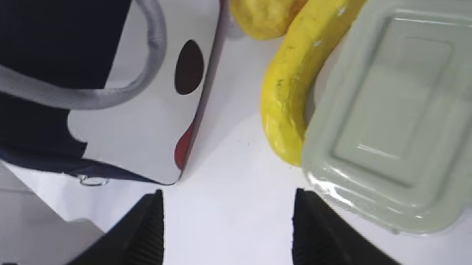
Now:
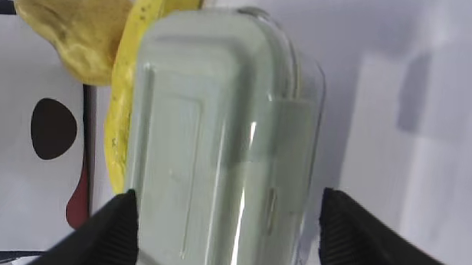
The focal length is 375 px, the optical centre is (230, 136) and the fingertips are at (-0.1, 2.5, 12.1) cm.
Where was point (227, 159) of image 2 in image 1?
out of view
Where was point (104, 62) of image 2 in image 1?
[281, 17]
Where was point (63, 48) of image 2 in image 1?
out of view
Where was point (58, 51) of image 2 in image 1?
out of view
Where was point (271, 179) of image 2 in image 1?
out of view
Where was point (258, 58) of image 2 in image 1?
out of view
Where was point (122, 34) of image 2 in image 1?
out of view
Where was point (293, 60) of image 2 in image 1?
out of view
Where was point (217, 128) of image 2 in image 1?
out of view
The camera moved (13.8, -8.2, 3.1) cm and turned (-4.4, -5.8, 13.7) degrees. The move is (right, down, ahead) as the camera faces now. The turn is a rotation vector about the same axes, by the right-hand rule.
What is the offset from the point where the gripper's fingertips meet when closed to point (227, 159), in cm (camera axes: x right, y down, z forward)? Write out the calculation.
Same point in image 1: out of view, so can't triangulate
Estimated depth ≈ 14.7 cm
Right of the camera = (x − centre x) × depth / focal length = (227 − 230) × 14.7 / 375 = -0.1 cm
Down from the camera = (y − centre y) × depth / focal length = (159 − 136) × 14.7 / 375 = 0.9 cm
Offset = (right, down, depth) − fingertips = (-0.1, 0.9, 14.7) − (-0.1, 2.5, 12.1) = (0.0, -1.6, 2.6) cm
Between the fingers? no
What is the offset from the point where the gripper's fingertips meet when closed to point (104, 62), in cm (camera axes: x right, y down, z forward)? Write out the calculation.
Same point in image 1: (281, 17)
Lens distortion: small
Without the rotation = (281, 17) rotated by (4.4, 5.8, -13.7) degrees = (287, -31)
Shift in x = 287 − 104 = 183 px
Pixels from centre = 287 − 230 = 57 px
Depth = (focal length × move right − pixels from centre × move ahead) / shift = (375 × 13.8 − 57 × 3.1) / 183 = (5175 − 176.7) / 183 = 4998.3 / 183 = 27.3 cm
Right of the camera = (x − centre x) × depth / focal length = (104 − 230) × 27.3 / 375 = -9.2 cm
Down from the camera = (y − centre y) × depth / focal length = (62 − 136) × 27.3 / 375 = -5.4 cm
Offset = (right, down, depth) − fingertips = (-9.2, -5.4, 27.3) − (-0.1, 2.5, 12.1) = (-9.1, -7.9, 15.2) cm
Between the fingers? no
